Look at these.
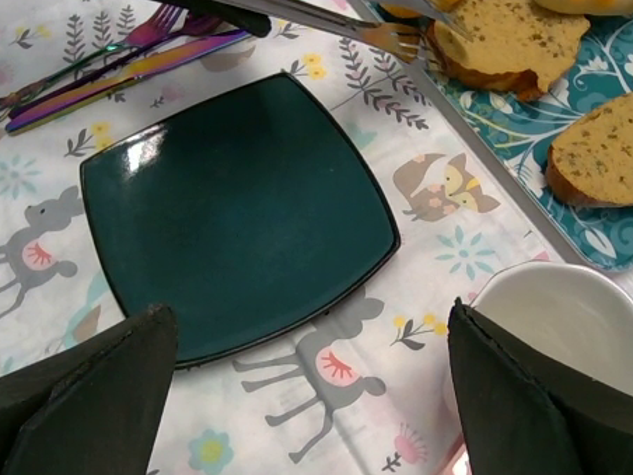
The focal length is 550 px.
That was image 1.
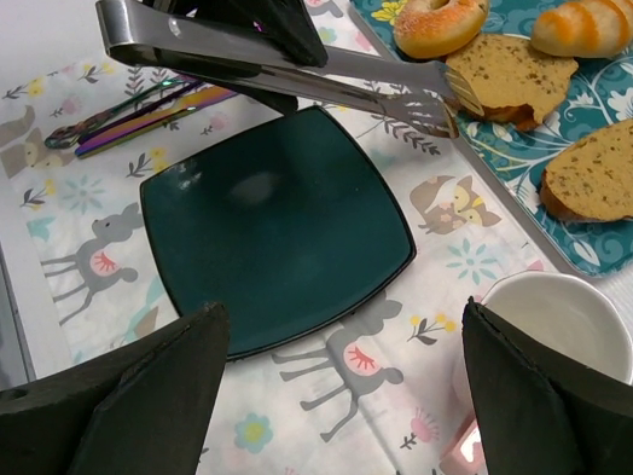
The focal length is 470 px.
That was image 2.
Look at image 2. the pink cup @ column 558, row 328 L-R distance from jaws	right by 11 cm
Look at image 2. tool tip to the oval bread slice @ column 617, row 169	31 cm
